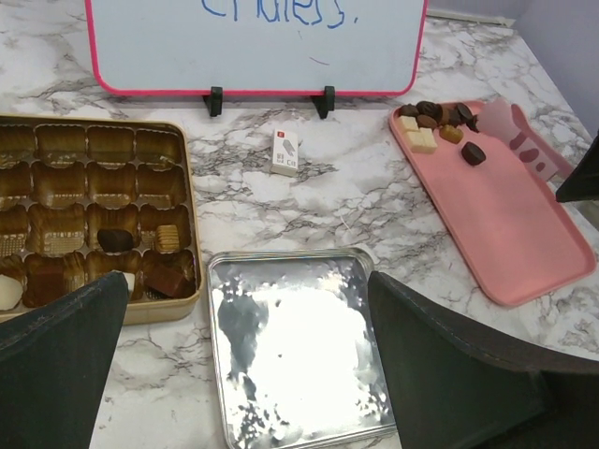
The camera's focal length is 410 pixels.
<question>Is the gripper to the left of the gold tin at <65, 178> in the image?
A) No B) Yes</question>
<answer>A</answer>
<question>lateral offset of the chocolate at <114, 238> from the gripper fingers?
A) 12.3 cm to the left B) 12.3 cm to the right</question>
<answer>A</answer>
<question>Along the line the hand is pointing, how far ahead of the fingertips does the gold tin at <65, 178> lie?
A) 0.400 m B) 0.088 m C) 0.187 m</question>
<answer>C</answer>
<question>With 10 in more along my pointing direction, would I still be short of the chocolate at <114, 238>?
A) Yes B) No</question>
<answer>B</answer>
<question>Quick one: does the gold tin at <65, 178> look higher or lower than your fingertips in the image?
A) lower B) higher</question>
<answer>B</answer>
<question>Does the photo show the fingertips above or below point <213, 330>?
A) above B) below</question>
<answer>A</answer>
